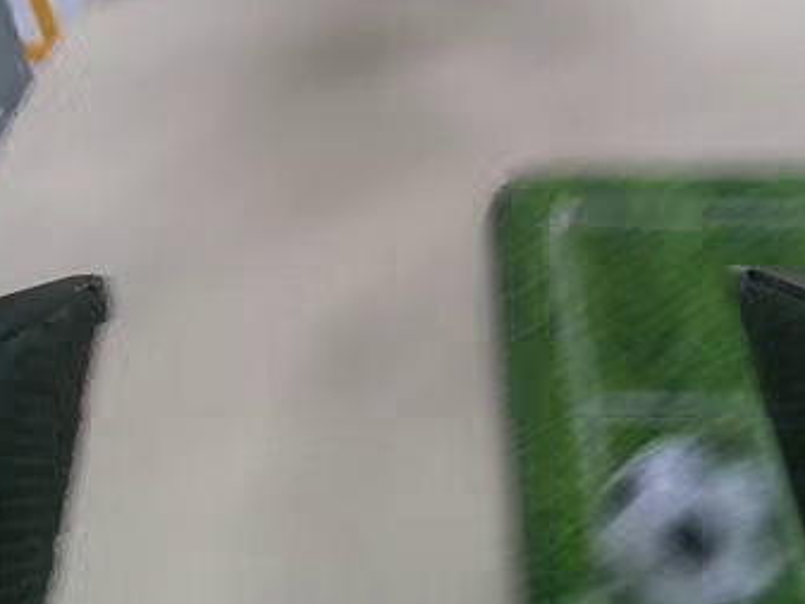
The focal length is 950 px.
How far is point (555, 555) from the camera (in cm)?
13.2
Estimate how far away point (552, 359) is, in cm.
15.7
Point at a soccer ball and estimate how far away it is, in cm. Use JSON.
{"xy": [686, 538], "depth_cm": 13.1}
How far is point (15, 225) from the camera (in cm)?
19.1
